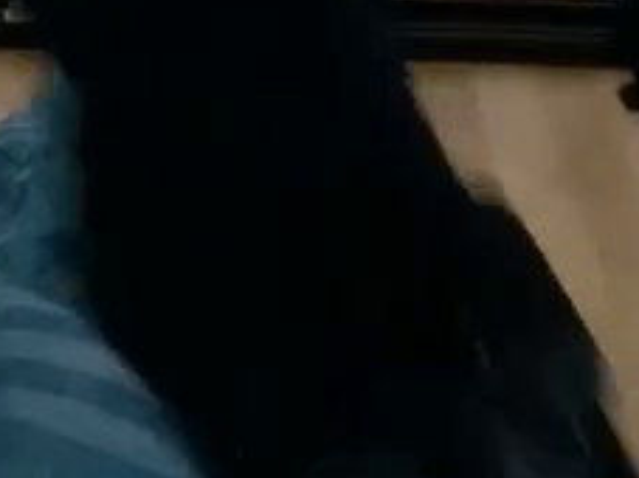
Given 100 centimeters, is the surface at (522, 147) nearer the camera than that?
Yes

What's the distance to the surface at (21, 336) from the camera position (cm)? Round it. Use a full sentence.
The camera is separated from the surface at (21, 336) by 28 centimeters.

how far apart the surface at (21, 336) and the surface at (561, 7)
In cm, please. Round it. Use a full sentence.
A string stretched from the surface at (21, 336) to the surface at (561, 7) would measure 53 centimeters.

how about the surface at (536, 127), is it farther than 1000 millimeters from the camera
No

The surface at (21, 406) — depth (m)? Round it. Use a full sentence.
Along the camera's viewing axis, the surface at (21, 406) is 0.26 meters out.

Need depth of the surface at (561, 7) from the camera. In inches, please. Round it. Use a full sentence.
The camera sees the surface at (561, 7) at a depth of 27 inches.

